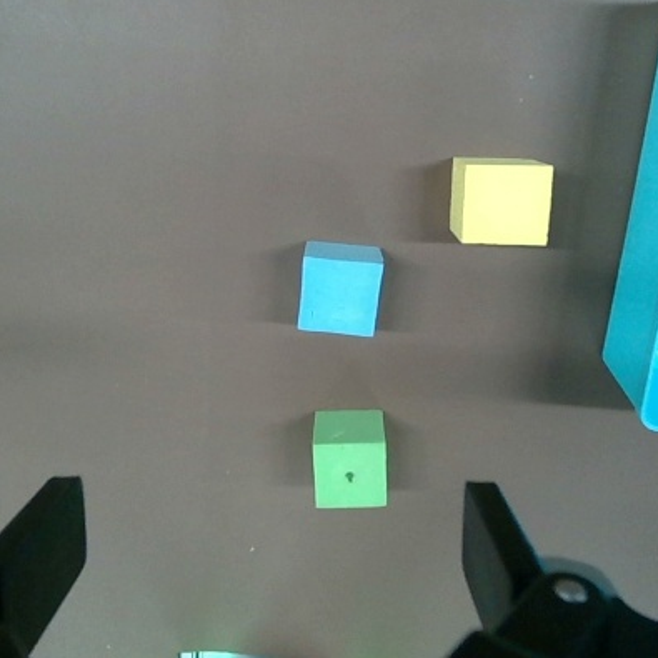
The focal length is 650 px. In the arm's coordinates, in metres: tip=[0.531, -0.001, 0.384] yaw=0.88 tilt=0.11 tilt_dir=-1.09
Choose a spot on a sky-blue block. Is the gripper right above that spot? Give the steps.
Sky-blue block: at (342, 274)
Spot straight below the gripper: (323, 233)
Error right in the picture ≈ 0.016 m
Error up in the picture ≈ -0.022 m
Picture right, in the arm's axes = (cos(yaw), sin(yaw)) = (cos(0.88), sin(0.88)) = (0.637, 0.771)
Picture up, in the arm's axes = (-sin(yaw), cos(yaw)) = (-0.771, 0.637)
Move = error right × picture right + error up × picture up = 0.016 × (0.637, 0.771) + (-0.022) × (-0.771, 0.637) = (0.027, -0.002) m
Target = tip + move = (0.531, -0.001) + (0.027, -0.002) = (0.558, -0.003) m
Length of the move = √(0.027² + (-0.002)²) = 0.027 m
Lined up (within 0.02 m)? 0.027 ≥ 0.02, so no
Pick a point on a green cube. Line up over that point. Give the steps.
Green cube: at (348, 437)
Spot straight below the gripper: (323, 233)
Error right in the picture ≈ 0.020 m
Error up in the picture ≈ -0.165 m
Picture right, in the arm's axes = (cos(yaw), sin(yaw)) = (cos(0.88), sin(0.88)) = (0.637, 0.771)
Picture up, in the arm's axes = (-sin(yaw), cos(yaw)) = (-0.771, 0.637)
Move = error right × picture right + error up × picture up = 0.020 × (0.637, 0.771) + (-0.165) × (-0.771, 0.637) = (0.140, -0.090) m
Target = tip + move = (0.531, -0.001) + (0.140, -0.090) = (0.671, -0.091) m
Length of the move = √(0.140² + (-0.090)²) = 0.166 m
Already lined up (within 0.02 m)? 0.166 ≥ 0.02, so no
